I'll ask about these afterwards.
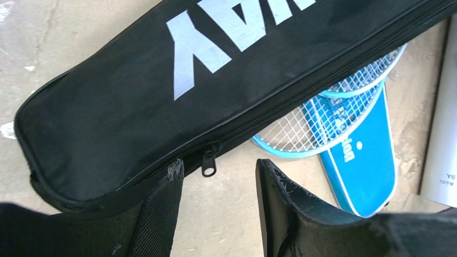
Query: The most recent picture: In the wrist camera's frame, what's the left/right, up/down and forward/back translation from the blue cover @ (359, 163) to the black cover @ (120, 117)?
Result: Left by 224 millimetres, up by 54 millimetres and back by 157 millimetres
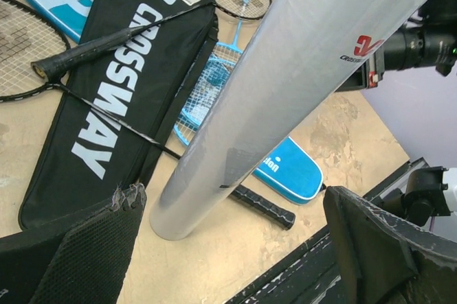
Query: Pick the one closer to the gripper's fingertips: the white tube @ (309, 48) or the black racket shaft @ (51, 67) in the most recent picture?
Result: The white tube
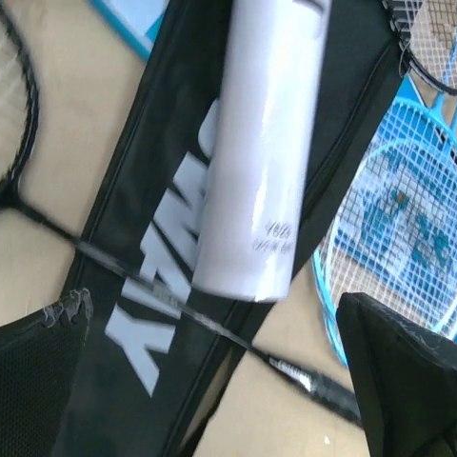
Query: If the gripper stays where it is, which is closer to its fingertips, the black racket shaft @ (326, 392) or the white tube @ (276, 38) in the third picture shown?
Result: The white tube
